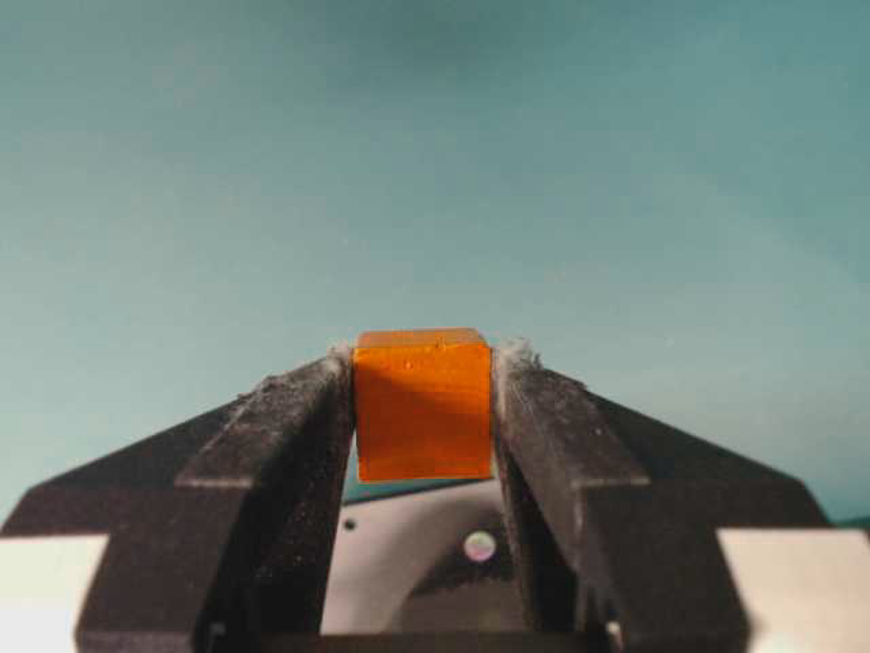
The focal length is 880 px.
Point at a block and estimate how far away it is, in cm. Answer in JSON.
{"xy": [422, 381], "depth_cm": 14.2}
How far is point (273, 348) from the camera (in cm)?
31.9
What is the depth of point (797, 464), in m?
0.308
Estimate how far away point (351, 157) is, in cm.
31.0
